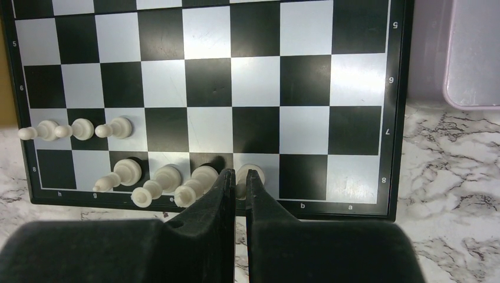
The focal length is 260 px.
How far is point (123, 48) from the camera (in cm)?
17.4
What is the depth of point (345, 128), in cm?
16.3
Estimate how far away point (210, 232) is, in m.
0.062
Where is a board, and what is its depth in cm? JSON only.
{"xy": [259, 82], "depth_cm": 16.5}
